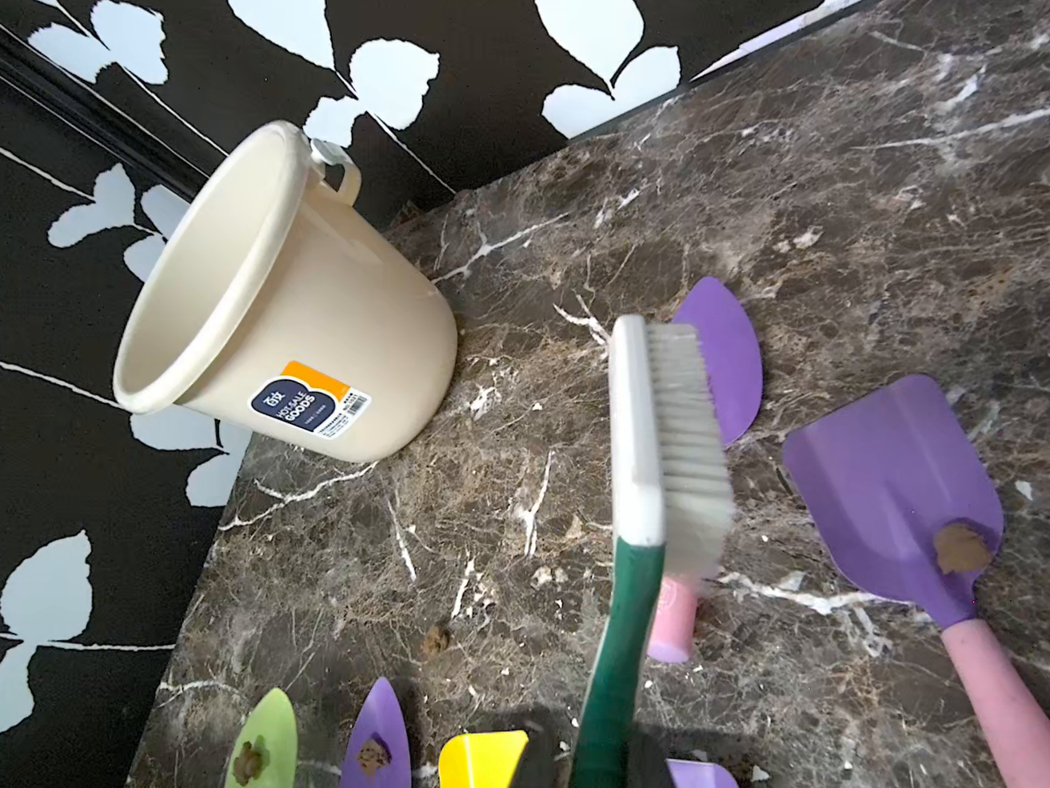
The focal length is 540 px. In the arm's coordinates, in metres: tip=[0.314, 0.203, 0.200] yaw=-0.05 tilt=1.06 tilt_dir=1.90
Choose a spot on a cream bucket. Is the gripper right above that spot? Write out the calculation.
Cream bucket: pixel (324, 322)
Where the gripper would land: (589, 757)
Error right in the image ≈ -0.240 m
Error up in the image ≈ 0.233 m
Image right, in the arm's axes = (cos(yaw), sin(yaw)) = (cos(-0.05), sin(-0.05)) = (0.999, -0.050)
Image up, in the arm's axes = (-sin(yaw), cos(yaw)) = (0.050, 0.999)
Move = error right × image right + error up × image up = -0.240 × (0.999, -0.050) + 0.233 × (0.050, 0.999) = (-0.228, 0.245) m
Target = tip + move = (0.314, 0.203) + (-0.228, 0.245) = (0.086, 0.448) m
Length of the move = √((-0.228)² + 0.245²) = 0.335 m
Lined up (within 0.02 m)? 0.335 ≥ 0.02, so no
